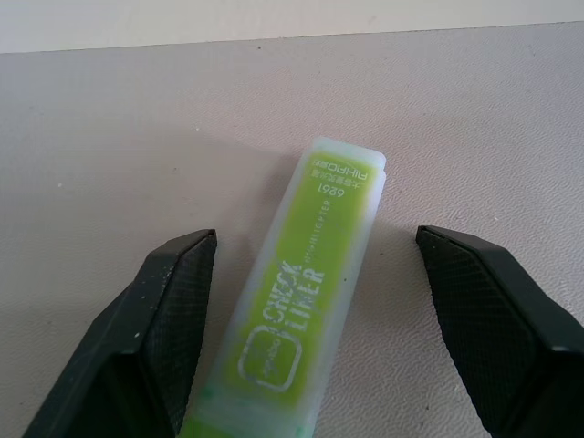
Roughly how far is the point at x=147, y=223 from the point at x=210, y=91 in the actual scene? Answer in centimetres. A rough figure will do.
6 cm
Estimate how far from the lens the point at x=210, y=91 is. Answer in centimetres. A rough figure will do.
14 cm
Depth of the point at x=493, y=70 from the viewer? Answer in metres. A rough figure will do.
0.14 m
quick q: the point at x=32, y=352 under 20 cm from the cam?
yes
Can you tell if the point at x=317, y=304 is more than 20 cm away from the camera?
no
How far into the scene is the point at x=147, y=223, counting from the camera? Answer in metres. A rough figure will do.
0.11 m
